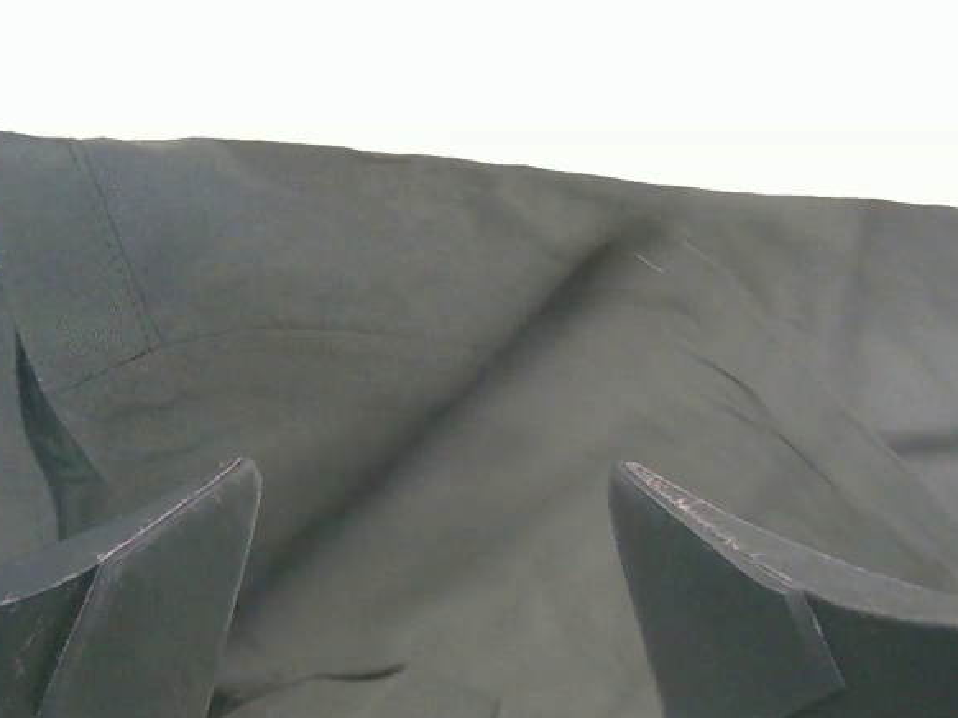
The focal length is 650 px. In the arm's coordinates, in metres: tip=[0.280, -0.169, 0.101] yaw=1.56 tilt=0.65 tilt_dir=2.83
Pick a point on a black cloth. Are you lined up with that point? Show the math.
Black cloth: pixel (434, 344)
Going straight down, the gripper lands at: (381, 392)
Offset right in the picture ≈ 0.019 m
Offset up in the picture ≈ 0.016 m
Picture right, in the arm's axes = (cos(yaw), sin(yaw)) = (cos(1.56), sin(1.56)) = (0.011, 1.000)
Picture up, in the arm's axes = (-sin(yaw), cos(yaw)) = (-1.000, 0.011)
Move = offset right · picture right + offset up · picture up = 0.019 · (0.011, 1.000) + 0.016 · (-1.000, 0.011) = (-0.016, 0.019) m
Target = tip + move = (0.280, -0.169) + (-0.016, 0.019) = (0.264, -0.150) m
Distance to move = √((-0.016)² + 0.019²) = 0.025 m
Lined up (within 0.02 m)? 0.025 ≥ 0.02, so no
